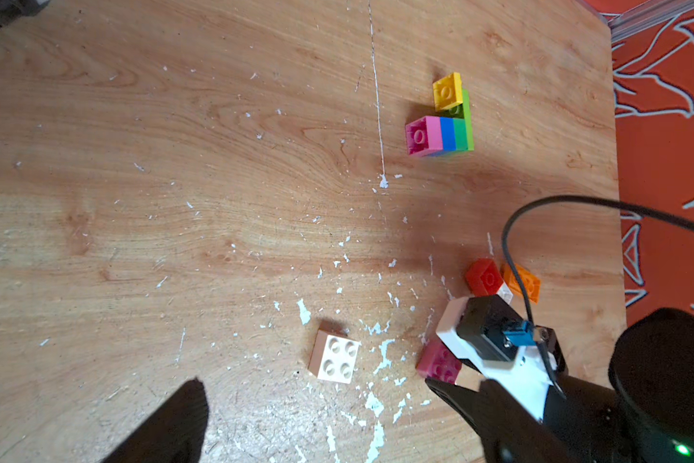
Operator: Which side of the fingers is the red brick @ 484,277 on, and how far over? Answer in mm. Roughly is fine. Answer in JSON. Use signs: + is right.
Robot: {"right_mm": 173}
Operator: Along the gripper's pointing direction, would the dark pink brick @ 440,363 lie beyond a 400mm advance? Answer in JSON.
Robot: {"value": false}
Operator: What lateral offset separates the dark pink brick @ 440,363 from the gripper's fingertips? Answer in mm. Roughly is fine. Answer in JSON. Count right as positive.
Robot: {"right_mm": 102}
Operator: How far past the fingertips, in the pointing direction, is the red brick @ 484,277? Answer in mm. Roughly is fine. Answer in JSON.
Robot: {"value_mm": 252}
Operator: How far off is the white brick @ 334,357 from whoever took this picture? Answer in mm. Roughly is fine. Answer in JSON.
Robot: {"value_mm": 286}
